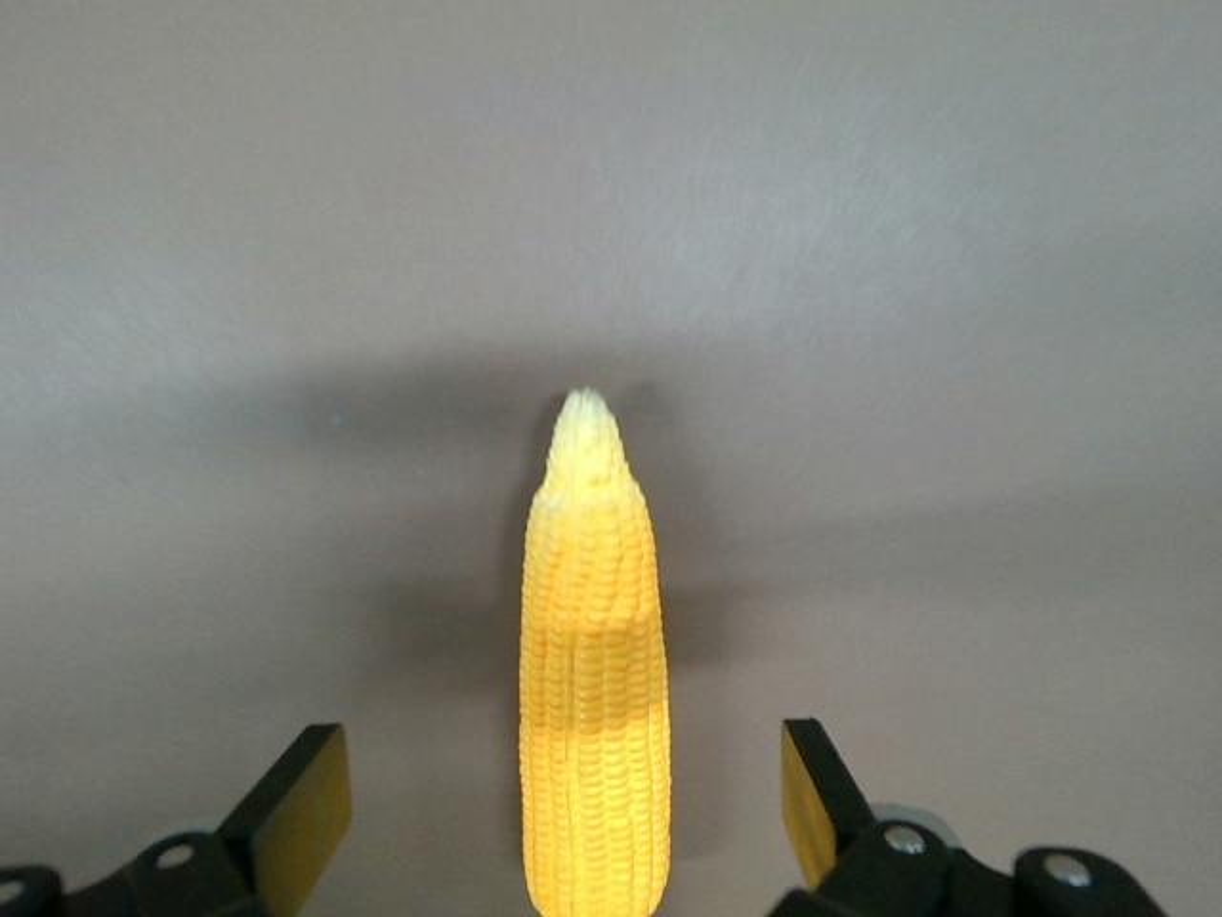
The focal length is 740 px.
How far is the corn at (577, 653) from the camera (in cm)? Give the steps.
Real size ≈ 4.3 cm
Endpoints: (522, 653), (663, 653)
Size in the image = 663 - 522 = 141 px
Depth = focal length · real size / size in the image = 740 · 4.3 / 141 = 22.6 cm
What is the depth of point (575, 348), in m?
0.246
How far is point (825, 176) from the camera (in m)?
0.234
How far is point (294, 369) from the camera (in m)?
0.249
